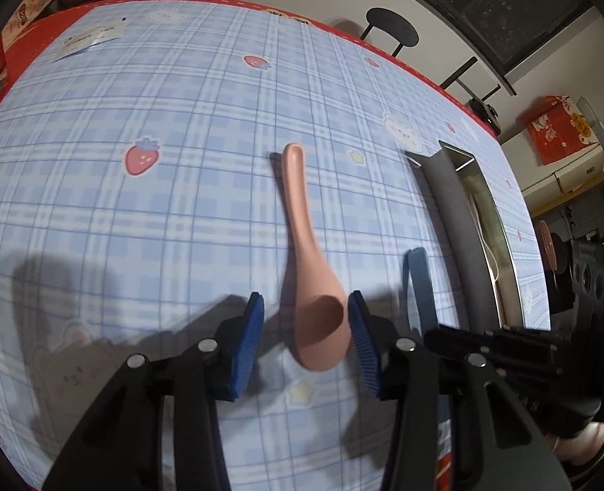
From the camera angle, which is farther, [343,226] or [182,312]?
[343,226]

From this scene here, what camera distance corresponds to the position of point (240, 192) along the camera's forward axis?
0.499 feet

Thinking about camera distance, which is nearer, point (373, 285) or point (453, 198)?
point (373, 285)

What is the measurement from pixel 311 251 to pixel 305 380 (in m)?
0.08

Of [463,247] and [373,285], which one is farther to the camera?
[463,247]

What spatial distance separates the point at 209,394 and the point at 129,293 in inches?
3.19

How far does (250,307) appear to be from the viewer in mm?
107

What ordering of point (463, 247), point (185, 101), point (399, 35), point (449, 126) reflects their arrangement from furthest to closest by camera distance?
point (399, 35) → point (449, 126) → point (463, 247) → point (185, 101)

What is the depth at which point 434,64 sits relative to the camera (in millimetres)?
961

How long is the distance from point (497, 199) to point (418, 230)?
310 millimetres

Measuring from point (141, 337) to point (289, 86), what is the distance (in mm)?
240

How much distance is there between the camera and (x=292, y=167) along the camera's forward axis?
0.16 metres

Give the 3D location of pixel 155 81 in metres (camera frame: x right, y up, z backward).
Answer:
(-0.127, 0.139, -0.148)

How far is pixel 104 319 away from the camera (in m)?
0.10

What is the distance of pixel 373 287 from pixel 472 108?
144.3 cm

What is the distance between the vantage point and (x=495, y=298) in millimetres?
177

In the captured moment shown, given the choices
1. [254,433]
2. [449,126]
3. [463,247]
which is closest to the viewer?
[254,433]

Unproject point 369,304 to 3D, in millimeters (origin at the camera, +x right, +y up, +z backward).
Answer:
(47, -42, -166)

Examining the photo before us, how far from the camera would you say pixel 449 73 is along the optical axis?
1003 mm

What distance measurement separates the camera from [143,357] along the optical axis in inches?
2.67

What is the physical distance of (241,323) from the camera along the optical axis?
3.71 inches

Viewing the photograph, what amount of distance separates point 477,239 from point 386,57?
39.8 centimetres

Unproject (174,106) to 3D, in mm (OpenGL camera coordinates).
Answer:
(-99, 106, -150)
